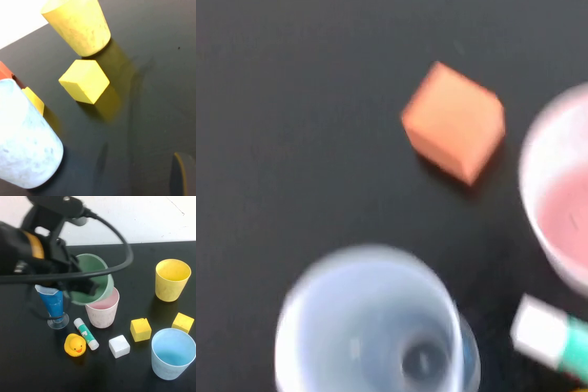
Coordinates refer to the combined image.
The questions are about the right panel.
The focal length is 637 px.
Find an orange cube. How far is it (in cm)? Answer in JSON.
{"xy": [452, 120], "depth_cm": 31.1}
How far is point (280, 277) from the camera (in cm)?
32.9
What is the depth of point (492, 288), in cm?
31.6
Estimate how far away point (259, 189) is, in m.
0.351
